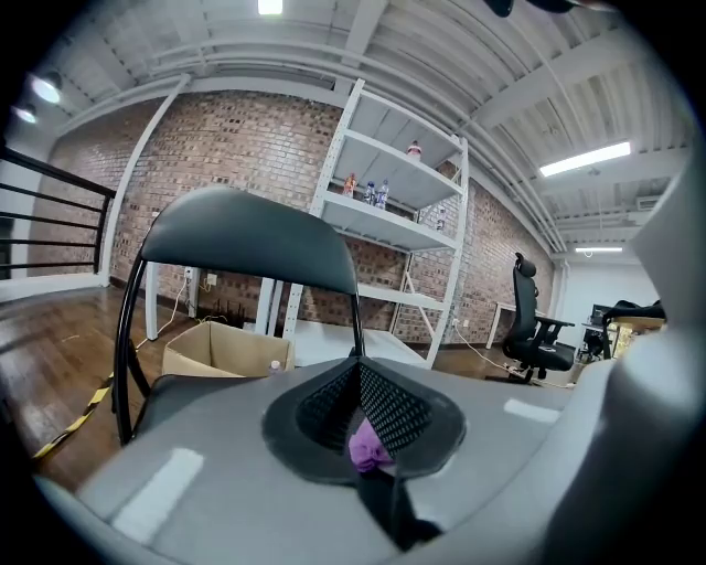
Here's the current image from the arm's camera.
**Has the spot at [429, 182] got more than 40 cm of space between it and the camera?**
yes

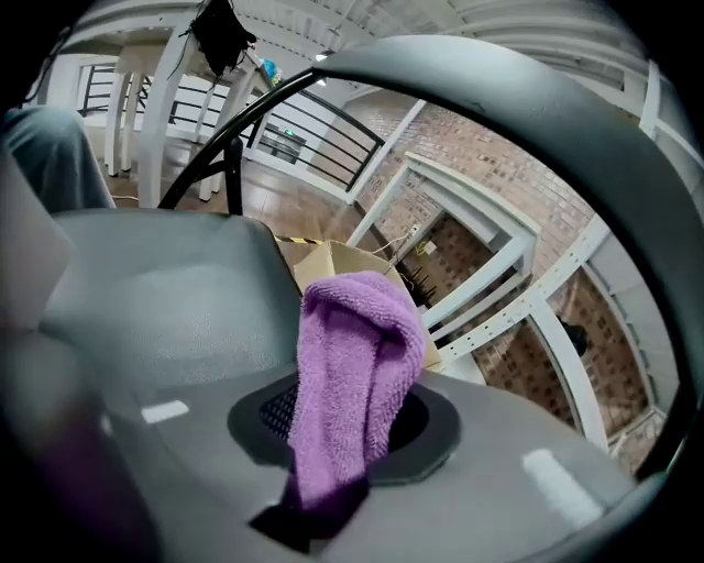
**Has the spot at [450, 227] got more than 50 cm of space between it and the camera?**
yes

